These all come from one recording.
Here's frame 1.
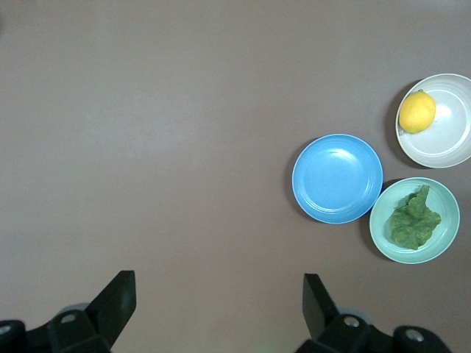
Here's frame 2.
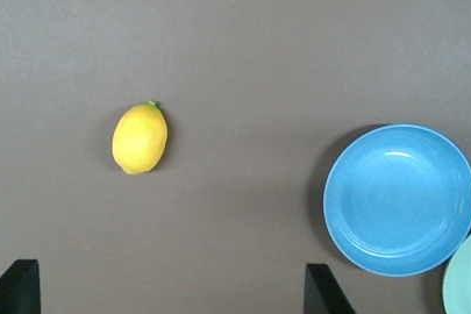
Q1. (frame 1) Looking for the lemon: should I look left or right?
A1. Right.

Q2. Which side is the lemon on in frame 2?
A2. Left.

